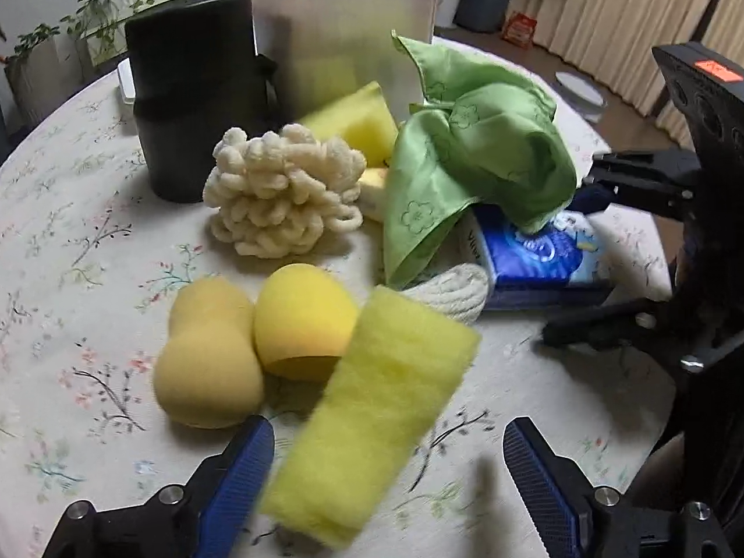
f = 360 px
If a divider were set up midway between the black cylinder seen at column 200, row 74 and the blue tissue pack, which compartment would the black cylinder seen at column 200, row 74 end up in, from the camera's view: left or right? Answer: left
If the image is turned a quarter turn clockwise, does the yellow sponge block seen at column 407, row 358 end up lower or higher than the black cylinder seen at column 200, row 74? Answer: lower
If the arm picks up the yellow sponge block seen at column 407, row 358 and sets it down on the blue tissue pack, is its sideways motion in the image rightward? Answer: yes
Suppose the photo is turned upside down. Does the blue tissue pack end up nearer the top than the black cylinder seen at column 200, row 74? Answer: yes
